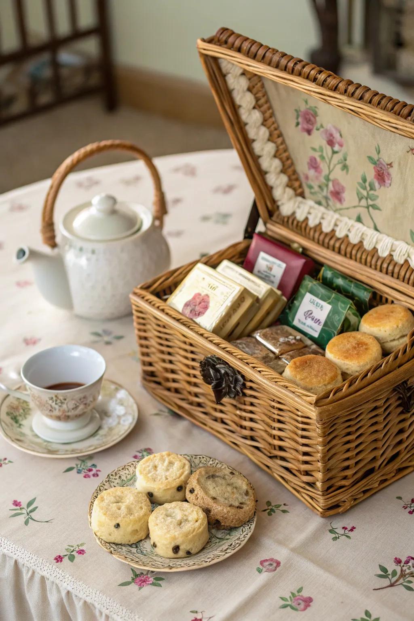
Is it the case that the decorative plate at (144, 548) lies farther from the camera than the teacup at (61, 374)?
Nope

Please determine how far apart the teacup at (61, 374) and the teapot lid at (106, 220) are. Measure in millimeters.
The distance is about 232 millimeters.

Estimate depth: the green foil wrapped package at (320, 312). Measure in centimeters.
Depth: 129.5 centimeters.

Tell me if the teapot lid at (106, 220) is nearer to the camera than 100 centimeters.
Nope

